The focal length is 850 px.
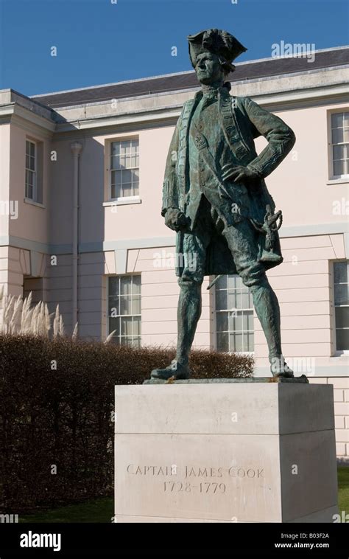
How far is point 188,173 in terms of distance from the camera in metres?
7.70

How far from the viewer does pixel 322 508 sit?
7.20 m

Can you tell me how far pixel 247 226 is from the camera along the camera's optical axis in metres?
7.44

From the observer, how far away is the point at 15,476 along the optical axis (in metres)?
11.6

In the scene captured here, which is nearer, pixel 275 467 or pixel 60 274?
pixel 275 467

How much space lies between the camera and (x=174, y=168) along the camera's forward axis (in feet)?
25.8

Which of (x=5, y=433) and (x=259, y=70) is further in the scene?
(x=259, y=70)

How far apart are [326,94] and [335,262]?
408 centimetres

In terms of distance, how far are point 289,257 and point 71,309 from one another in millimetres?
6300

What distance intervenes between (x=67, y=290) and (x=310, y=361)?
722 cm

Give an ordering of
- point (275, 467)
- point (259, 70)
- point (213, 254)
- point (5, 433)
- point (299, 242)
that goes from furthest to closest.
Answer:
1. point (259, 70)
2. point (299, 242)
3. point (5, 433)
4. point (213, 254)
5. point (275, 467)

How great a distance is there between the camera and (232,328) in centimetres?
2155

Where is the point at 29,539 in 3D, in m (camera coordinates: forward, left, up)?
(7.28, 1.25, -2.23)

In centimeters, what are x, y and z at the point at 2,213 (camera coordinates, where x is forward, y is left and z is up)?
(2200, 447, 172)

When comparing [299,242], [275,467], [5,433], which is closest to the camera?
[275,467]

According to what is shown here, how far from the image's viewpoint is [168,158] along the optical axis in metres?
7.89

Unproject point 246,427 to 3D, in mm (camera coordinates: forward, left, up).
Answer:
(6613, -562, -1155)

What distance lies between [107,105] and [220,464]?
18.0m

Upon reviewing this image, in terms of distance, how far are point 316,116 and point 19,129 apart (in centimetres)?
777

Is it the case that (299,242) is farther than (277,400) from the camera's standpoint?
Yes

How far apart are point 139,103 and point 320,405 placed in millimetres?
16902

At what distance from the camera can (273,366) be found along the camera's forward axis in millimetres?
7047

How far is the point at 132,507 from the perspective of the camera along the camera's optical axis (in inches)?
274
